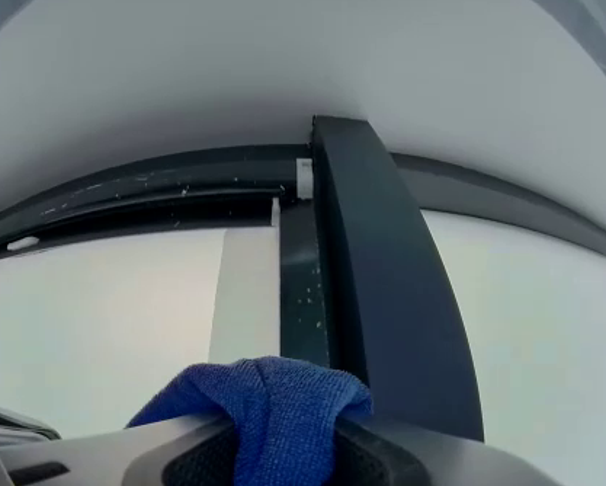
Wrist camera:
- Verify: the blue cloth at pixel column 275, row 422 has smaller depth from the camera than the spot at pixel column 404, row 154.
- yes
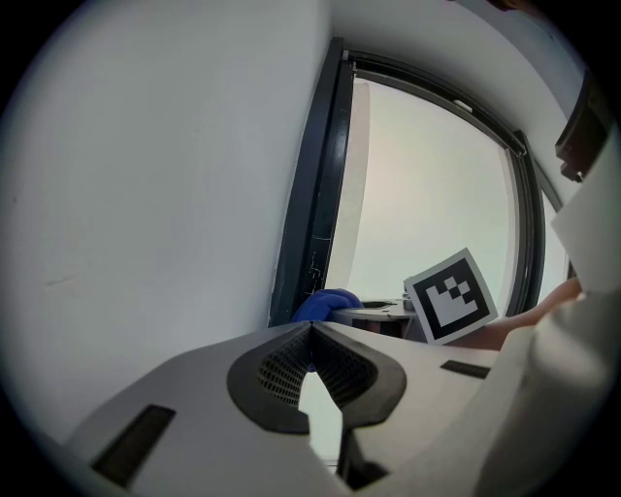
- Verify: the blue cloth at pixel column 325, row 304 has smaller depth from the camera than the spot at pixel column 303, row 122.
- yes
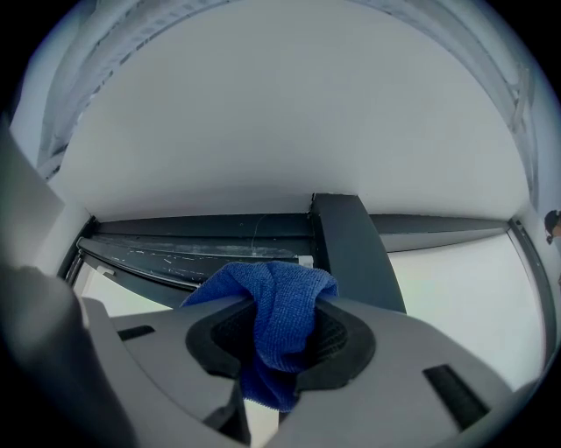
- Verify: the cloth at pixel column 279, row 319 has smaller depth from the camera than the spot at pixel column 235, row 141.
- yes
